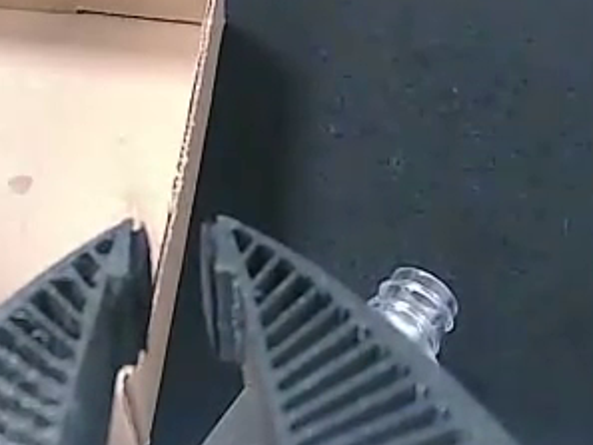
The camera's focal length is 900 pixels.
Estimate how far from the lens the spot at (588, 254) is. around 259 millimeters
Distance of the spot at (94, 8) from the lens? around 312 millimeters
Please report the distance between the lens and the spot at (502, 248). around 258 millimeters
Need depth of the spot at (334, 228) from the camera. around 260 millimeters
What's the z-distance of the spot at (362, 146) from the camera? around 274 millimeters
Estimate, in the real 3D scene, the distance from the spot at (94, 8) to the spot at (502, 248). around 161 millimeters
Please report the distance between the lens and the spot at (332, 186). around 267 millimeters
